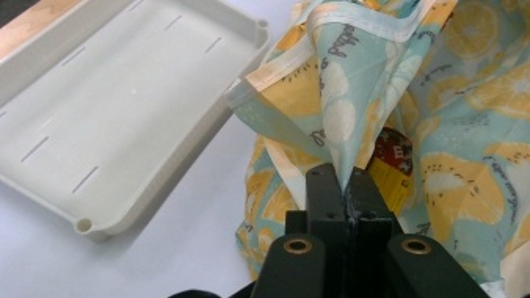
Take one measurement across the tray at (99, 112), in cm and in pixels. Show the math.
Real size ≈ 21.3 cm
Edge pixels: (43, 32), (197, 154)
Size in pixels = √((197 − 43)² + (154 − 32)²) = 196 px
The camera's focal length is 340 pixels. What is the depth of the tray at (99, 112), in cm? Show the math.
Distance = focal length × real size / size in pixels = 340 × 21.3 / 196 = 36.9 cm
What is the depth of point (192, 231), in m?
0.352
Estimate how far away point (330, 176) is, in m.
0.113
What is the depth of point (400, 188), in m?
0.290
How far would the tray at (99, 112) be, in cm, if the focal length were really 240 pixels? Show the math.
Distance = focal length × real size / size in pixels = 240 × 21.3 / 196 = 26.1 cm
